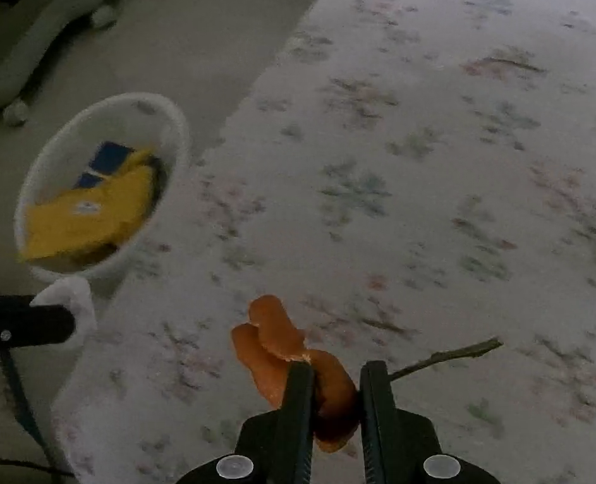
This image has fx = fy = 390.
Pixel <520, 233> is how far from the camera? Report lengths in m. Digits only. 0.208
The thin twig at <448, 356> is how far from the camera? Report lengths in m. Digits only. 0.189
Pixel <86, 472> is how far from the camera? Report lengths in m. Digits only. 0.209
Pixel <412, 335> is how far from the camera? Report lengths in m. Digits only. 0.199
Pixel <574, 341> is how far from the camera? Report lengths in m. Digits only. 0.174
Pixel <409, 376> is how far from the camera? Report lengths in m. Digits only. 0.190
